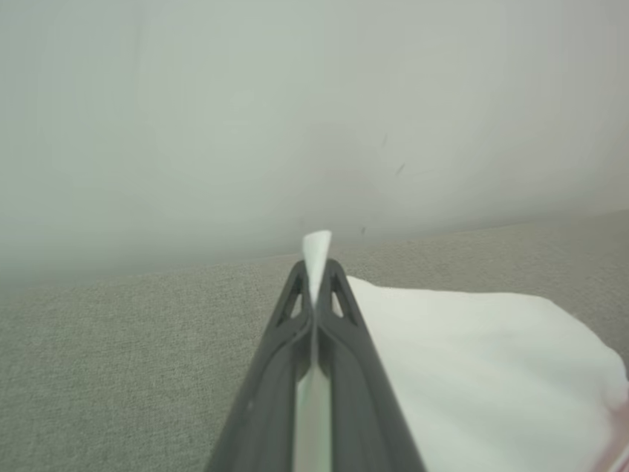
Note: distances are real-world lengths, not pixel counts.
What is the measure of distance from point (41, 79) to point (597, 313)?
19.74 inches

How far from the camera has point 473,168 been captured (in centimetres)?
48.1

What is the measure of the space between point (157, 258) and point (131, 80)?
18.8cm

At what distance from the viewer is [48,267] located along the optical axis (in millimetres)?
367

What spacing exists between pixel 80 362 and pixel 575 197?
0.69m

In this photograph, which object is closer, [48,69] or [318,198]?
[48,69]

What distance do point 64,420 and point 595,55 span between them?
24.40 inches

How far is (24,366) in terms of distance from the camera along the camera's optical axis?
0.19 meters

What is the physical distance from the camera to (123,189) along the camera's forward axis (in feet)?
1.15

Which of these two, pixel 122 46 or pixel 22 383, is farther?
pixel 122 46

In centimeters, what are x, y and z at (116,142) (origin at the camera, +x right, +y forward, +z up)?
(-17.7, 32.4, 8.4)

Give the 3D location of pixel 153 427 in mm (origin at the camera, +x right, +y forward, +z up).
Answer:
(-80, 171, -95)

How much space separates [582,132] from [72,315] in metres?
0.63

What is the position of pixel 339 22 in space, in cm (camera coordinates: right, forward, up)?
(2.3, 32.9, 18.8)

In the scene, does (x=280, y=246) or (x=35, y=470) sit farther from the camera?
(x=280, y=246)

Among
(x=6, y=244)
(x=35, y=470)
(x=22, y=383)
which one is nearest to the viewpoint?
(x=35, y=470)

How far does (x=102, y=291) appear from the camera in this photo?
0.25m

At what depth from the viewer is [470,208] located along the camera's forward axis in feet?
1.72

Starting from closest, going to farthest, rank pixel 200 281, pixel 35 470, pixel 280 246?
1. pixel 35 470
2. pixel 200 281
3. pixel 280 246

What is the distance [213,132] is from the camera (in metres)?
0.35

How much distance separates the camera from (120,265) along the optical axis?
39.5 cm

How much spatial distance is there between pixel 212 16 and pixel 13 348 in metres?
0.28

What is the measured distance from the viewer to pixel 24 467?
0.15 metres
